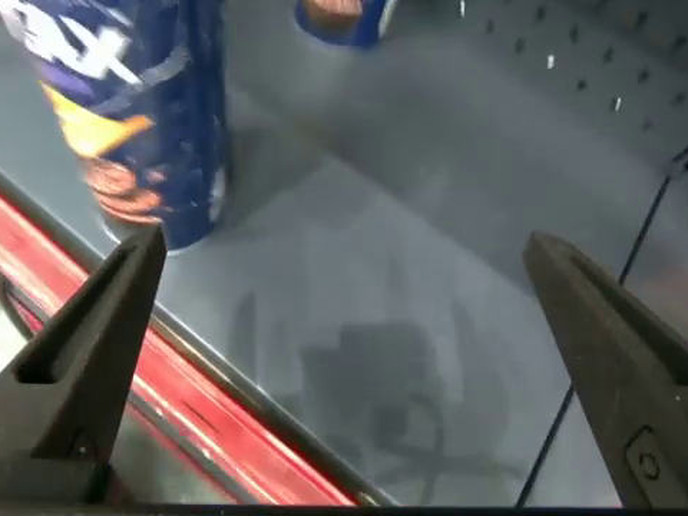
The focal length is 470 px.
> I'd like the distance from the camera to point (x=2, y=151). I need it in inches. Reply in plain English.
It's roughly 9.8 inches from the lens.
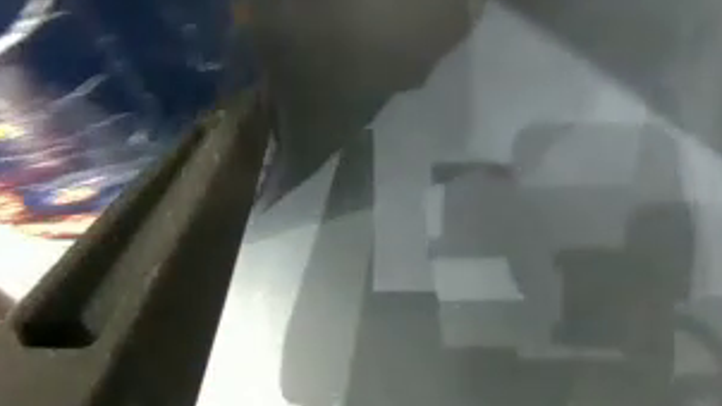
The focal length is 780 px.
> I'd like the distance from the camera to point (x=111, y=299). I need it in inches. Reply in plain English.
It's roughly 3.6 inches from the lens.
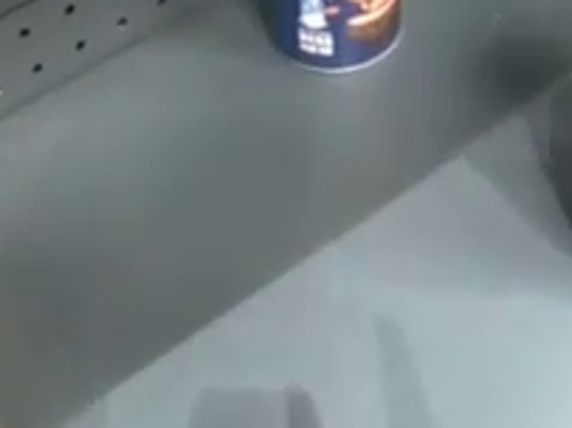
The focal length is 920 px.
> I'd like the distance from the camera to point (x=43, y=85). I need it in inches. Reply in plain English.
It's roughly 17.7 inches from the lens.
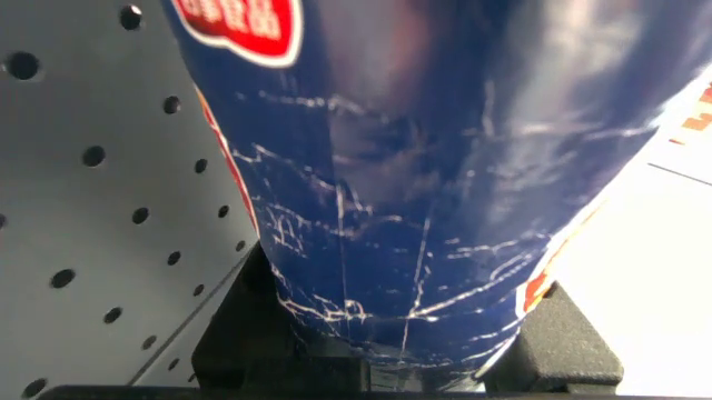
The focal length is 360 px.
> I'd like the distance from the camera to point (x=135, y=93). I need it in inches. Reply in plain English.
It's roughly 3.8 inches from the lens.
